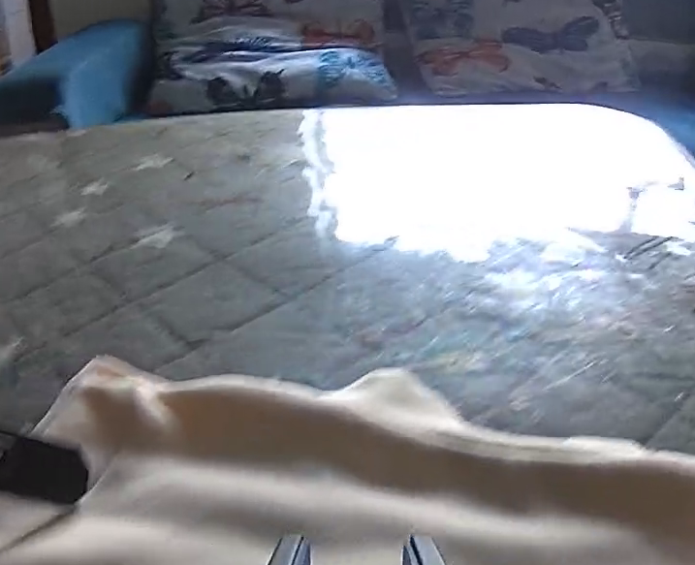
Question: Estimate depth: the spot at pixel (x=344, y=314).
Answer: 31.7 centimetres.

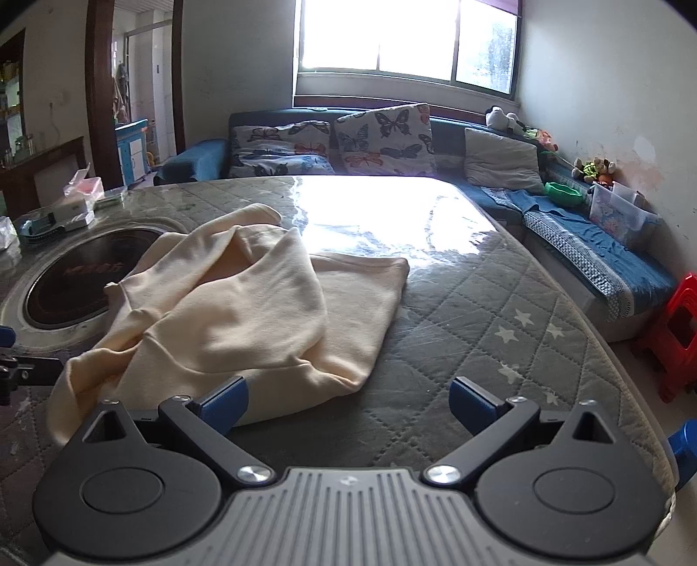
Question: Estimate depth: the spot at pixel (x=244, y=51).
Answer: 156.4 centimetres.

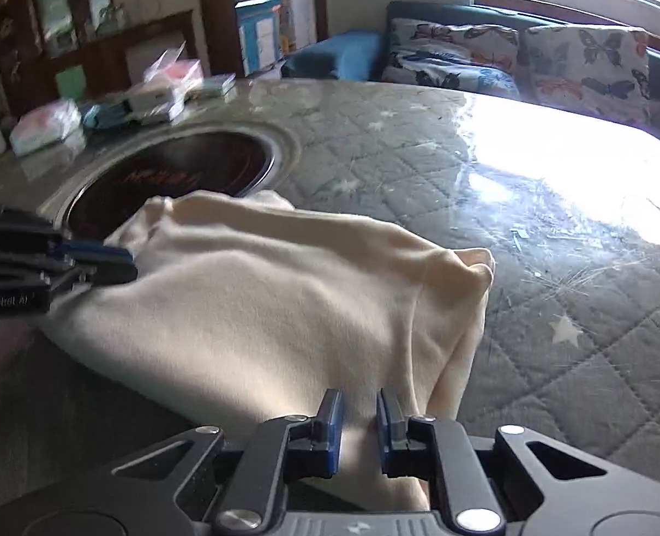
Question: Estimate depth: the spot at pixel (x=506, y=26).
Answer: 162.6 centimetres.

